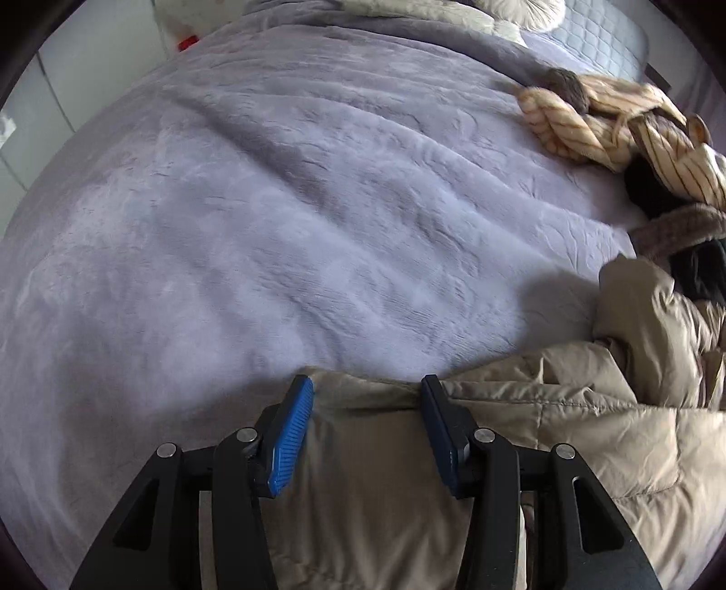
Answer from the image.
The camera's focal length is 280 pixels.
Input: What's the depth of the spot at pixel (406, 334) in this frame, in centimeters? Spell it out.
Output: fifteen centimetres
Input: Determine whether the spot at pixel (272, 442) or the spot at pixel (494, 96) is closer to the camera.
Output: the spot at pixel (272, 442)
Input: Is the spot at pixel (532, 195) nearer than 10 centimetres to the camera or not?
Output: no
